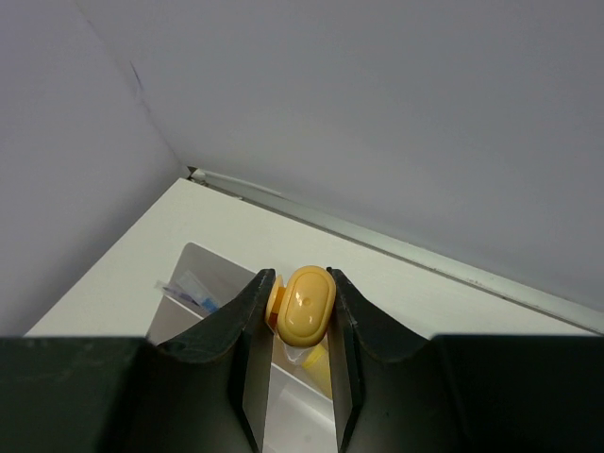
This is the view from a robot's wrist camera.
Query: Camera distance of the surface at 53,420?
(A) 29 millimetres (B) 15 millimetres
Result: A
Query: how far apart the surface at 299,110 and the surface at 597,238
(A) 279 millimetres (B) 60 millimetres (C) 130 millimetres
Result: A
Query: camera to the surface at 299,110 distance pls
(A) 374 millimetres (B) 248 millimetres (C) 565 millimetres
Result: A
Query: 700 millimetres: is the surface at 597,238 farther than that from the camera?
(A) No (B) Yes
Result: A
